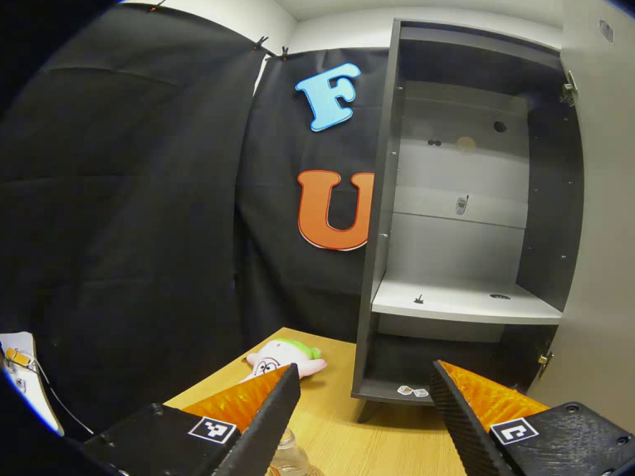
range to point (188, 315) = 85.7 cm.
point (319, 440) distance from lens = 36.6 cm.
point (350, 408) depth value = 47.4 cm.
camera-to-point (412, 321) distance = 60.6 cm.
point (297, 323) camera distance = 95.6 cm.
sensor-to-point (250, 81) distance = 87.6 cm.
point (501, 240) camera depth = 52.7 cm.
